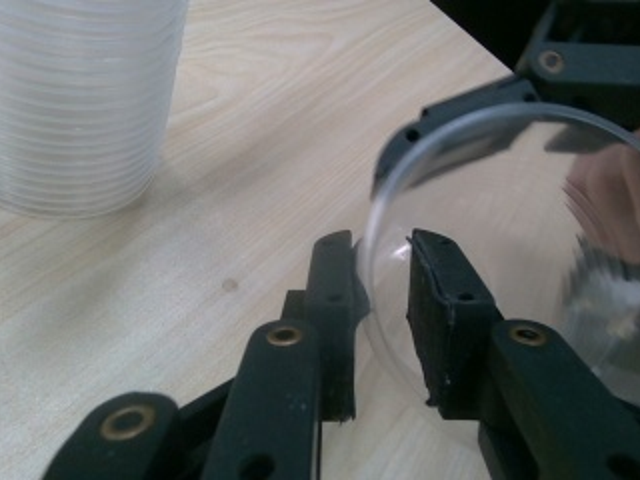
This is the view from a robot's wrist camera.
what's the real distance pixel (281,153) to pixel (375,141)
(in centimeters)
Roughly 7 cm in a straight line.
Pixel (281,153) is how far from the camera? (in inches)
Approximately 9 in.
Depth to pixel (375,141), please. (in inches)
11 in or so.
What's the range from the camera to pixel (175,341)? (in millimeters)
157 mm.
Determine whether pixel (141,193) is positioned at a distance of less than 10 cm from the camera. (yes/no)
No
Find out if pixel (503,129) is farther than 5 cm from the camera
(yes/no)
Yes
